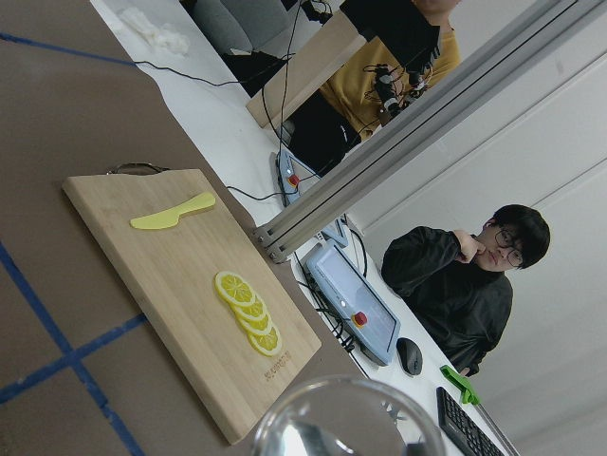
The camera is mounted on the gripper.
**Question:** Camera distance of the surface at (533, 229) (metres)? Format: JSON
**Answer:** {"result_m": 1.398}

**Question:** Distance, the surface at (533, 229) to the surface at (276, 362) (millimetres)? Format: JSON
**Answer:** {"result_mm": 1155}

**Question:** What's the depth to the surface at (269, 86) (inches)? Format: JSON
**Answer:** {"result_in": 52.2}

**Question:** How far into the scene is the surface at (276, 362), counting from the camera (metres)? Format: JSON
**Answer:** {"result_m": 0.547}

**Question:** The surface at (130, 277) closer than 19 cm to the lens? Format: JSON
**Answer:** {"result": false}

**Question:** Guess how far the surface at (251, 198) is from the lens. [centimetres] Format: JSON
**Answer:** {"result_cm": 103.3}

